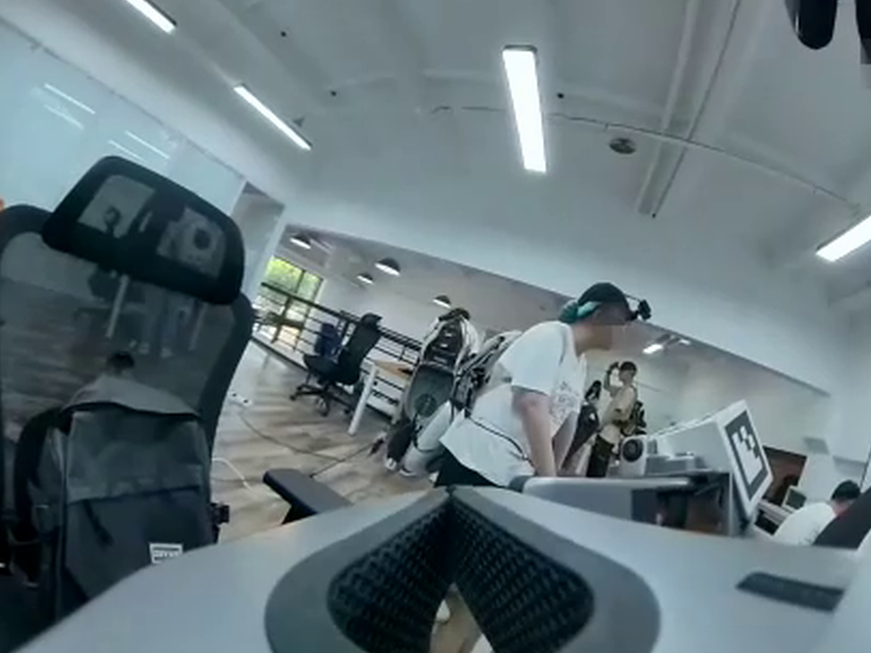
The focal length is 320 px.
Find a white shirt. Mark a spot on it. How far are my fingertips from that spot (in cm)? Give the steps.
Where the fingertips would meet: pixel (465, 480), depth ≈ 11.0 cm
White shirt: pixel (489, 442), depth ≈ 110.1 cm
Ahead = object depth − fingertip depth = 110.1 − 11.0 = 99.1 cm
Right of the fingertips ≈ 15.5 cm
Down from the fingertips ≈ 33.7 cm
Distance = √(ahead² + right² + down²) = √(99.1² + 15.5² + 33.7²) = 105.8 cm
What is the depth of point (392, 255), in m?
4.690
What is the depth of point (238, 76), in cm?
313.1
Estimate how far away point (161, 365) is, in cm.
48.7
